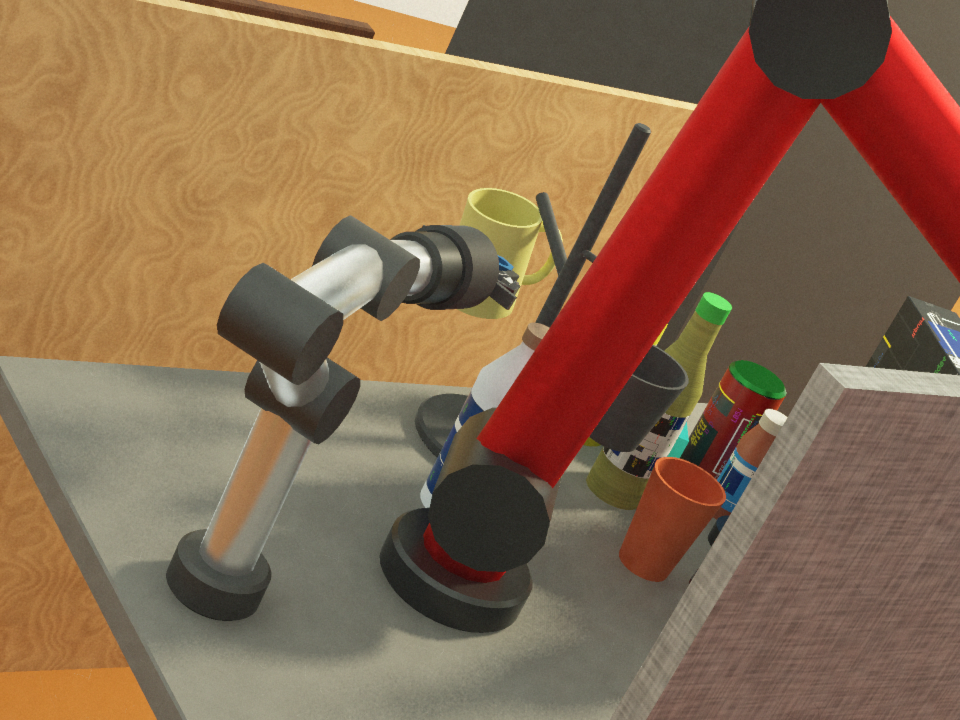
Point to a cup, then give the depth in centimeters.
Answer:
(669,517), 177.4 centimeters

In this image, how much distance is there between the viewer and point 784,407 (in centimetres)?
297.3

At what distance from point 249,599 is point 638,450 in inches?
20.58

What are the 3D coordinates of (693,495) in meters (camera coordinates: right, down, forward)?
(0.202, 0.128, 1.828)

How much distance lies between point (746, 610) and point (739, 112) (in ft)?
1.795

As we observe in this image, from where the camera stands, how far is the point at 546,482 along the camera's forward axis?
5.177 ft

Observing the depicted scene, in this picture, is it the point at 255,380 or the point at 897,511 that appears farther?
the point at 255,380

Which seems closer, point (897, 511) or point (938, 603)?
point (897, 511)

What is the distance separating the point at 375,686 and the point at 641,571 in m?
0.390

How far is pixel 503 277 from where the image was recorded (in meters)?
1.688

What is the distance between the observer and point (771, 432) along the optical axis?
6.340 ft

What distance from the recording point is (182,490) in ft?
5.307

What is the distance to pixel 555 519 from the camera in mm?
1838

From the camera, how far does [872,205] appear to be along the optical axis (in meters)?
2.781

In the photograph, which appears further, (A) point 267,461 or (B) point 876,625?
(A) point 267,461

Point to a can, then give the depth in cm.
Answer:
[732, 414], 200.1 cm

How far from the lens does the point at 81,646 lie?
7.553ft

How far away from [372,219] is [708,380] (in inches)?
34.30

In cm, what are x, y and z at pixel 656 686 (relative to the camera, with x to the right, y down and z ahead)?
(9.0, 16.7, 98.6)
